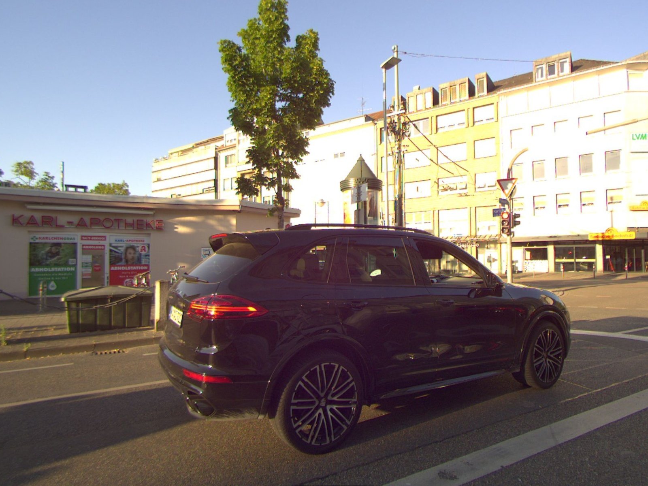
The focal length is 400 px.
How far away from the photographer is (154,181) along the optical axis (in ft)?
230

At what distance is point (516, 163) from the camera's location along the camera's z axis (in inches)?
1484

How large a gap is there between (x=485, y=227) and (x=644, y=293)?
2452 cm

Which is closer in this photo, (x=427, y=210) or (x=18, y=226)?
(x=18, y=226)

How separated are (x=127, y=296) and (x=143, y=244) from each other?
9780 mm

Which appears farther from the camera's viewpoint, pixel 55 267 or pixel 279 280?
pixel 55 267

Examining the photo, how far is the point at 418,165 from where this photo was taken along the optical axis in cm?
4185

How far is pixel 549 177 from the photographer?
113 ft

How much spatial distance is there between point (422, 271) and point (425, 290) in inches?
58.1

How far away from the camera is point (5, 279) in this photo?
49.8 ft

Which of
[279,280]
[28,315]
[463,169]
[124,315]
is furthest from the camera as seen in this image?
[463,169]

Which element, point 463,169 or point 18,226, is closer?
point 18,226

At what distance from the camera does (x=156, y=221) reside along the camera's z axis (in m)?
17.7

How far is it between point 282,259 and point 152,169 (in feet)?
245

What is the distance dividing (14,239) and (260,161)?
1145cm

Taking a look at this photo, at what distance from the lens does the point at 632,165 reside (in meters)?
31.2

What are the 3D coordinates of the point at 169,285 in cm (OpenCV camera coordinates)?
(-117, 31, 307)

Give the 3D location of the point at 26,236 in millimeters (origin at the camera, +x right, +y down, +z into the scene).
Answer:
(-11430, -229, 15703)

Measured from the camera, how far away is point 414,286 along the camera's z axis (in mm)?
3785

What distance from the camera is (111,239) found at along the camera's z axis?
17134 millimetres

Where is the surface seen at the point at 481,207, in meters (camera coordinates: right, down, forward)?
(15.26, -3.35, 38.21)

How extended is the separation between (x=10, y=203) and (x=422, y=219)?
1356 inches

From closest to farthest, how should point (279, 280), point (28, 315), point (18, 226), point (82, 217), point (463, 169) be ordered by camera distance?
point (279, 280) < point (28, 315) < point (18, 226) < point (82, 217) < point (463, 169)
